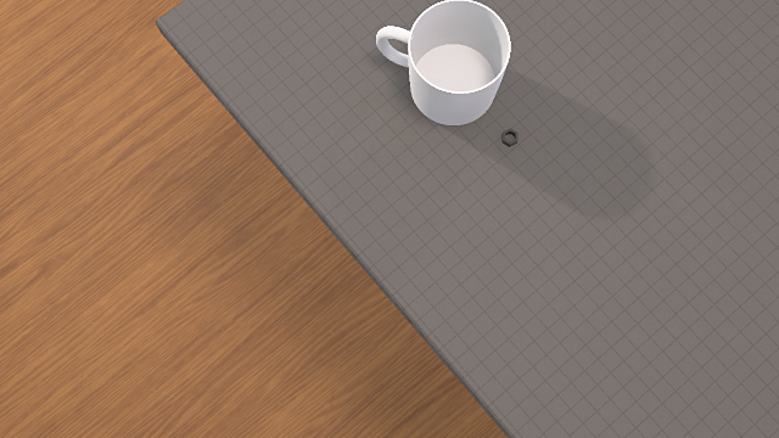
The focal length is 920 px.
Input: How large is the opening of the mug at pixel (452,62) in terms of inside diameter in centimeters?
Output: around 7.7 cm
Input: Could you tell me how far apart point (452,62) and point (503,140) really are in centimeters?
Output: around 8.3 cm
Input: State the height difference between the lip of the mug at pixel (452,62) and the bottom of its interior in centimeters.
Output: around 7.4 cm
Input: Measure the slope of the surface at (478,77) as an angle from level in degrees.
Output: around 0 deg
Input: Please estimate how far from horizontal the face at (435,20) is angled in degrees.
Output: around 88 deg
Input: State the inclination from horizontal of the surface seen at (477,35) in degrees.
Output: around 87 deg
